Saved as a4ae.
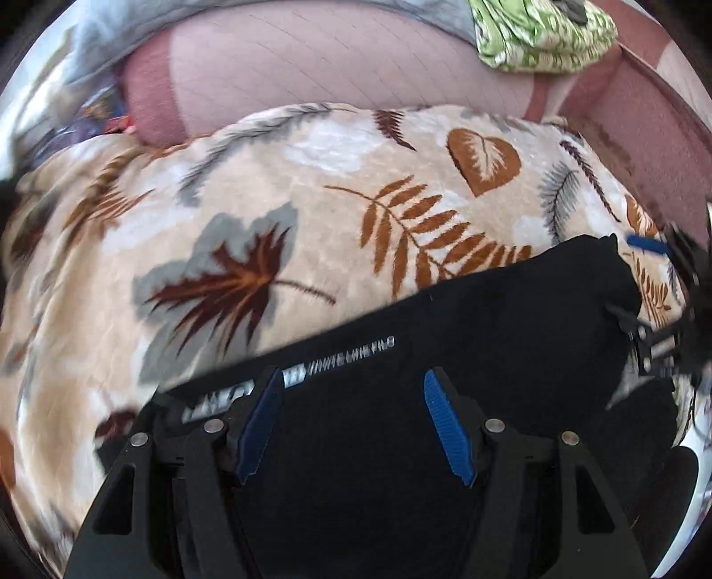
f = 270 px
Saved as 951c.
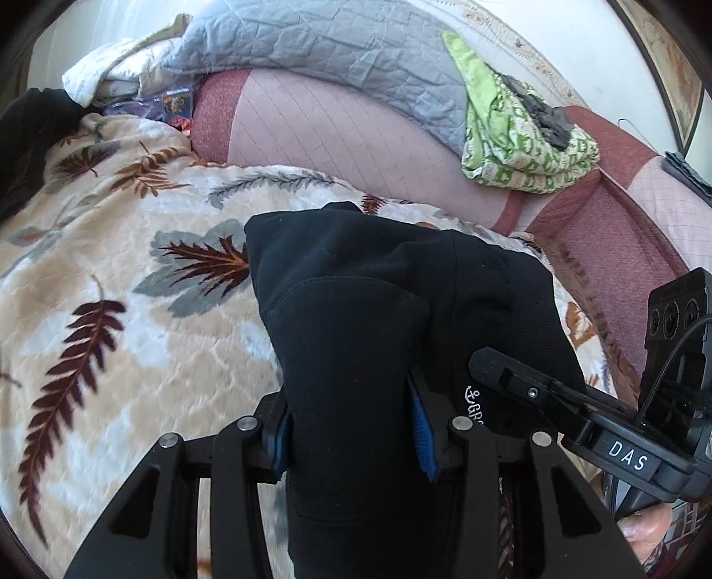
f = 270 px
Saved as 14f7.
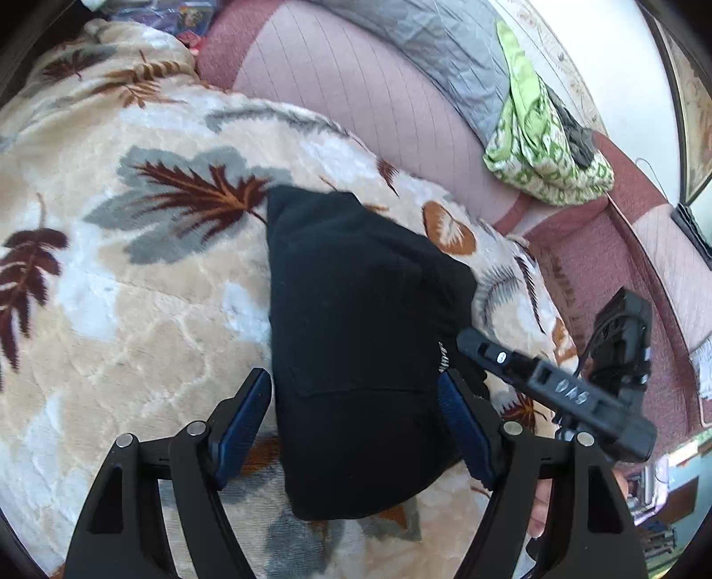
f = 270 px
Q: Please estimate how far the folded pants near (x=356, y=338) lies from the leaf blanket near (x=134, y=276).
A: approximately 123 mm
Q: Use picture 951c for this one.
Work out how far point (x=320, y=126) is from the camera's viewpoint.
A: approximately 405 mm
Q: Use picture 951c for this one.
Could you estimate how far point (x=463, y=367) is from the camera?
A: approximately 132 mm
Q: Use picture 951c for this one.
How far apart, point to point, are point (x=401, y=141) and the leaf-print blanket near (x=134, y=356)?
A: approximately 514 mm
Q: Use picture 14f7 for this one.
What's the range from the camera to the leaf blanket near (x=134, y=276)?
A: approximately 111 mm
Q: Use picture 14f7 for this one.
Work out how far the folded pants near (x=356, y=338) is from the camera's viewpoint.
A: approximately 125 mm
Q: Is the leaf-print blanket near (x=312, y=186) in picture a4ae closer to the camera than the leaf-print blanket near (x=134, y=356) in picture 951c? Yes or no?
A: no
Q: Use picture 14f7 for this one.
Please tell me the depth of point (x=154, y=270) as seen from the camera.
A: approximately 120 mm
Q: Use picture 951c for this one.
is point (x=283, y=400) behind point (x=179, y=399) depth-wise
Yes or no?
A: no
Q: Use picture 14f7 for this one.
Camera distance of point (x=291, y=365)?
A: approximately 117 mm
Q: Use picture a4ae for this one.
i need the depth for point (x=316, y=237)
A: approximately 198 mm
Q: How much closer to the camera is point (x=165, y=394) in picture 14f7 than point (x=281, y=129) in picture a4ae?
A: 164 mm
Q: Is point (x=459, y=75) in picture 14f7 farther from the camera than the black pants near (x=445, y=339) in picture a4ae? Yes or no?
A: yes
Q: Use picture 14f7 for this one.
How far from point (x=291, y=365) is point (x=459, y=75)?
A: approximately 485 mm
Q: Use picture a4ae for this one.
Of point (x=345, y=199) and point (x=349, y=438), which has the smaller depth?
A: point (x=349, y=438)
